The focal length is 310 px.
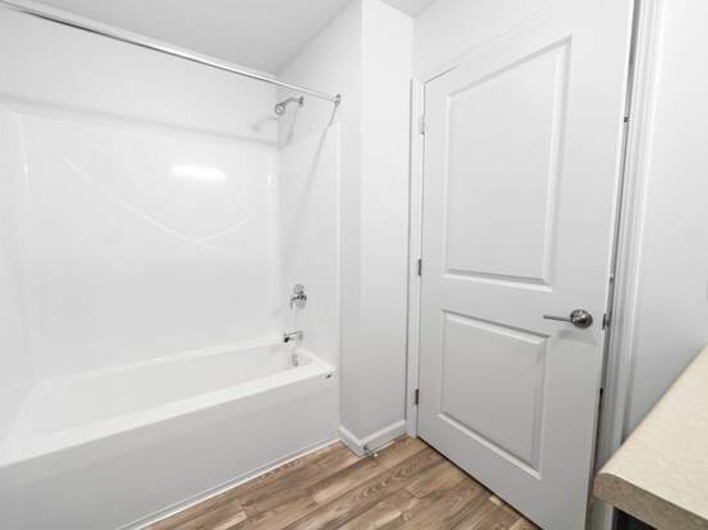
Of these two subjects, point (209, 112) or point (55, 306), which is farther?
point (209, 112)

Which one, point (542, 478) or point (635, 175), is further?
point (542, 478)

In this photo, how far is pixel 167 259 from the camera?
193 cm

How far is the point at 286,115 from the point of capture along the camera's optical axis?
87.5 inches

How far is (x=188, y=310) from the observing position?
203 cm

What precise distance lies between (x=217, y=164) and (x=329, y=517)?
6.90 feet

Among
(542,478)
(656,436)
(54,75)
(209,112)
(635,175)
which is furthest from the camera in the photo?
(209,112)

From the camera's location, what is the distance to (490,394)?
1.47 m

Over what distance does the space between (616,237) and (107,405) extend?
254 cm

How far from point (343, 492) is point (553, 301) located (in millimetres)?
1263

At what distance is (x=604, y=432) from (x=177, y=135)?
8.49 feet

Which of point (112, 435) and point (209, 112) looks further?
point (209, 112)

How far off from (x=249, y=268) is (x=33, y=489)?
150cm

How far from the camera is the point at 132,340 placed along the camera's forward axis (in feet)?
6.04

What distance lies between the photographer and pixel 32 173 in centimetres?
153

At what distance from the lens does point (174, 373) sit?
1.92 m

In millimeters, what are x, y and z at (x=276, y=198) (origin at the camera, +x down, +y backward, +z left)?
(-514, -2336, 609)

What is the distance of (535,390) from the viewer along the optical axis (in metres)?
1.31

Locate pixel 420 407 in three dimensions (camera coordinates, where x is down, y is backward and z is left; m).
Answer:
(0.82, -1.82, -0.37)

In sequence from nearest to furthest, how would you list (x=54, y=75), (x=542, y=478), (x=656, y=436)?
(x=656, y=436) → (x=542, y=478) → (x=54, y=75)

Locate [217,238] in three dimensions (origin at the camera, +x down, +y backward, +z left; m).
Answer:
(-0.18, -2.11, 0.97)

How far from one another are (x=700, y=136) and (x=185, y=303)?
2462mm

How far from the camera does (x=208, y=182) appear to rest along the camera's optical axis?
6.71ft
